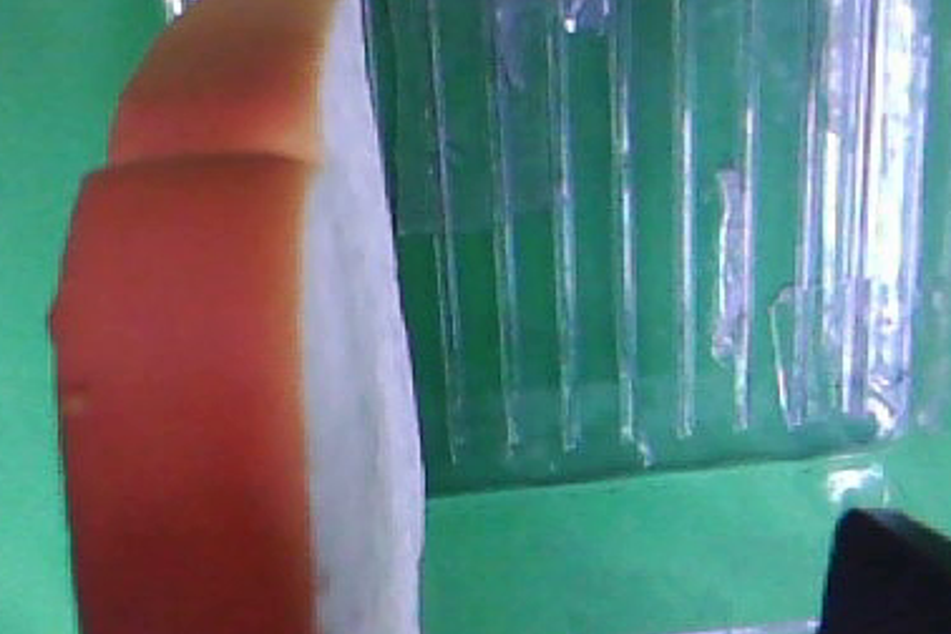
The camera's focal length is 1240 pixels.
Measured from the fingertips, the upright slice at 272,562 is 2.9 cm away.
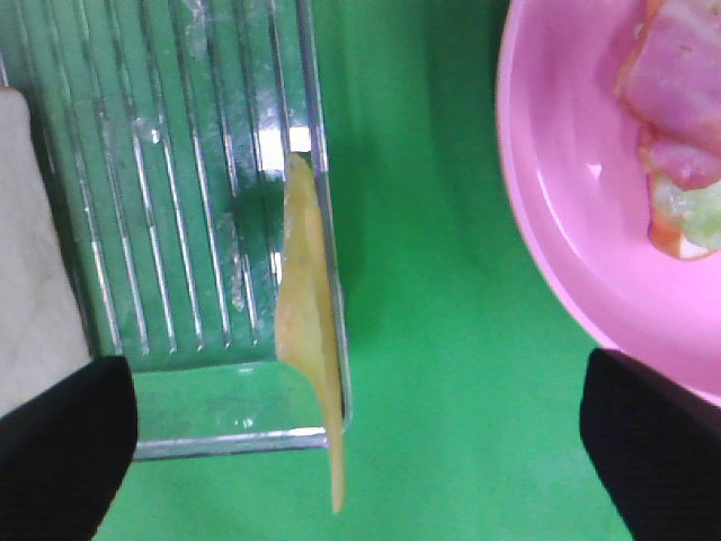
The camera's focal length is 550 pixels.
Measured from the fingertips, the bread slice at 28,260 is 13.8 cm away.
